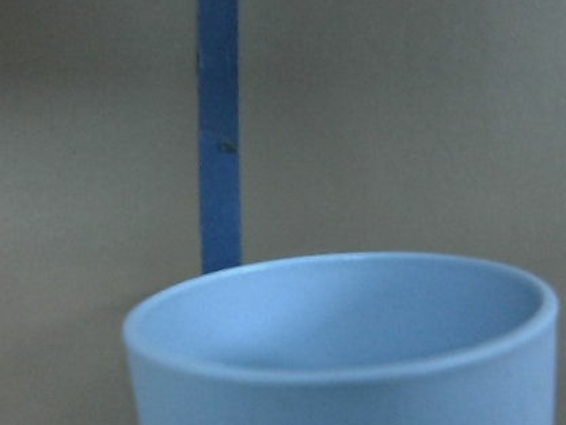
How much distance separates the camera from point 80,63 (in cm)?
15.5

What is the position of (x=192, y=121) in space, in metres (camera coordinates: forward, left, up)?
(0.158, 0.023, 0.023)

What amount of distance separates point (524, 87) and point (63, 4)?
4.69 inches

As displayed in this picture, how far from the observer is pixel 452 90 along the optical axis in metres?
0.165

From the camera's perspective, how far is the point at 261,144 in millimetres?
160

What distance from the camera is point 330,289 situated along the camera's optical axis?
0.158 m

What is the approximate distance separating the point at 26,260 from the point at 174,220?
37 millimetres

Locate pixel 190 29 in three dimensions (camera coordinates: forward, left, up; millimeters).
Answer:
(157, 23, 45)

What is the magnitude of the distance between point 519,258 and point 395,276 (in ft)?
0.117

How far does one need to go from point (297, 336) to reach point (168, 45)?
79 mm

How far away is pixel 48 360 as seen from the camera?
6.11 inches

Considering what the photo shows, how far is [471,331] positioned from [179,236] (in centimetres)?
7.9

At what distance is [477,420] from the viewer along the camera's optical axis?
131 millimetres

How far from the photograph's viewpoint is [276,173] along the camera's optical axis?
16.1 cm

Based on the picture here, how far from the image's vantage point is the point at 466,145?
0.545ft

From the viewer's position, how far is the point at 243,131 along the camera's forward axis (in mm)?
160

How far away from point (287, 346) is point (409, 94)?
7.2 centimetres

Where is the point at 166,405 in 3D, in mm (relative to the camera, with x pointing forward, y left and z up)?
(127, 24, -39)
